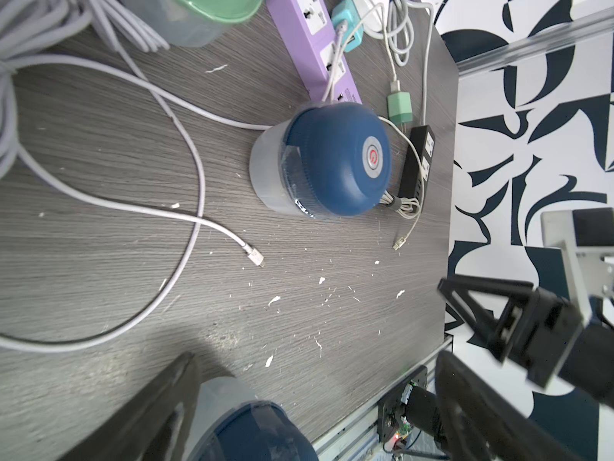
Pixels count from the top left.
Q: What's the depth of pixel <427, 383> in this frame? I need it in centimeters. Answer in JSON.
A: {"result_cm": 60.8}
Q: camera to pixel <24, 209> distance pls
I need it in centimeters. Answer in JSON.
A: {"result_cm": 14.7}
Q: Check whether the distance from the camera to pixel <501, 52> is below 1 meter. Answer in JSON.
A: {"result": true}
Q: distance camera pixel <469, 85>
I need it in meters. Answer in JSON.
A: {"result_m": 0.746}
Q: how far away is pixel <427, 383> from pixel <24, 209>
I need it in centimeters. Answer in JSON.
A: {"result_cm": 72.5}
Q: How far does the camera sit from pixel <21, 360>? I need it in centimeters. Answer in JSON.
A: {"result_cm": 15.0}
